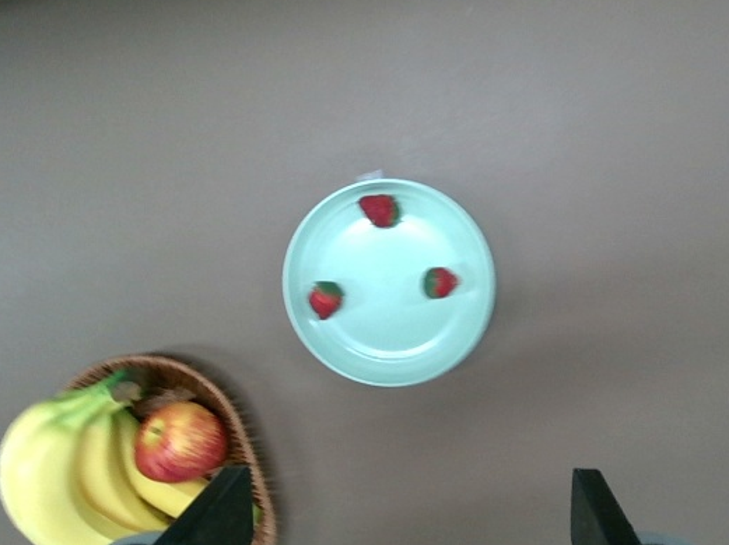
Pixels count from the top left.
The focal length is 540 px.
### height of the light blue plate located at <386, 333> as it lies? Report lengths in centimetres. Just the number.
2.3

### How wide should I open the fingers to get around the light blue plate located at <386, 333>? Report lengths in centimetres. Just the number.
20.0

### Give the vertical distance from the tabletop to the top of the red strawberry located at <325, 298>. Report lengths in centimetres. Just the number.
3.0

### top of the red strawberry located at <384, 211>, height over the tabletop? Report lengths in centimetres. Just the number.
3.0

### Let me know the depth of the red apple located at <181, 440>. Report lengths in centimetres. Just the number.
48.8

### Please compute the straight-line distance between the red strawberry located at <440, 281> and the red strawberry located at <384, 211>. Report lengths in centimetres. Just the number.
8.4

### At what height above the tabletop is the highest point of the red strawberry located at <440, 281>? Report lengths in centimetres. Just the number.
2.3

